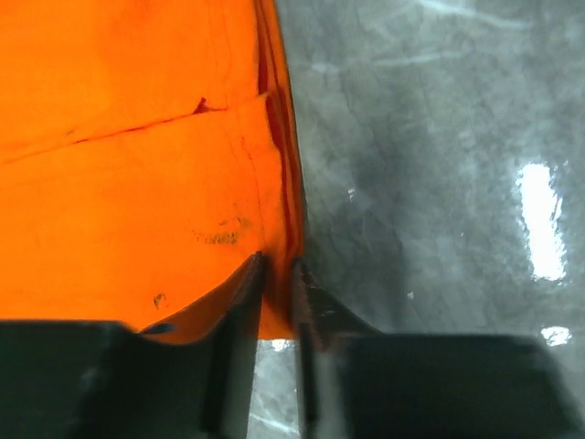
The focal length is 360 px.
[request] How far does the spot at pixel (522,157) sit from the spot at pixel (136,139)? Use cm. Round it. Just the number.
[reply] 16
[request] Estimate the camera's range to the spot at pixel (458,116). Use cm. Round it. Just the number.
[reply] 12
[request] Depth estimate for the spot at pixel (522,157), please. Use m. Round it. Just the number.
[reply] 0.12
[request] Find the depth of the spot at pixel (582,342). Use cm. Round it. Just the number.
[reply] 12
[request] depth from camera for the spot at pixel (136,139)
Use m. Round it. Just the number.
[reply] 0.17
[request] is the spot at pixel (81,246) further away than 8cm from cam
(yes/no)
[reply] yes
